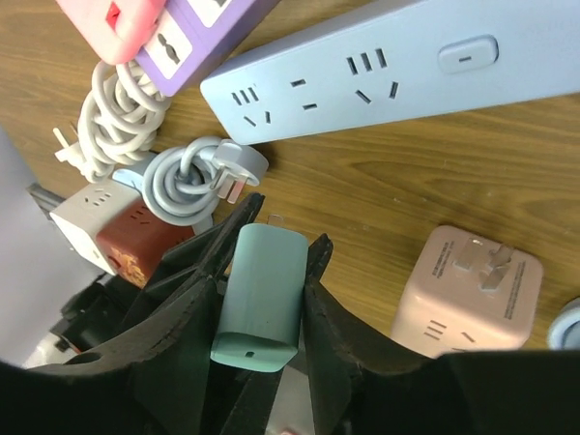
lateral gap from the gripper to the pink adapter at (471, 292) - Right by 10.1 centimetres.
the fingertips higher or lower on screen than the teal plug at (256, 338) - Higher.
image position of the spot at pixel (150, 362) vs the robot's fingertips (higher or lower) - Lower.
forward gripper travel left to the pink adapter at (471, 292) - 1.5 centimetres.
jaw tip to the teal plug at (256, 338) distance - 2.3 centimetres.
